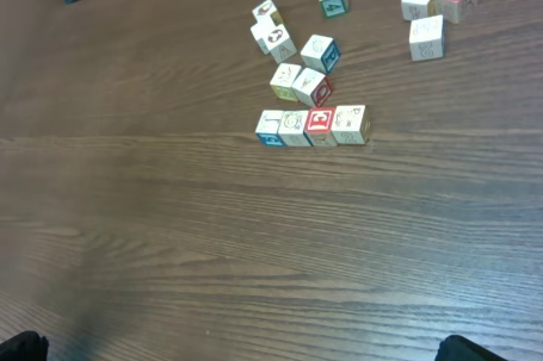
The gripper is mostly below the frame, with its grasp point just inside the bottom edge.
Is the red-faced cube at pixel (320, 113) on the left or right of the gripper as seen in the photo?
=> right
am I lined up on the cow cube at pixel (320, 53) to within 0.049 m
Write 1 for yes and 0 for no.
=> 0
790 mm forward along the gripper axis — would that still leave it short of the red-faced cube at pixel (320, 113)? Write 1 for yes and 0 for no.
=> 0
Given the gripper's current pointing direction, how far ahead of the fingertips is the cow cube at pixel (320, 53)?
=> 16.1 in
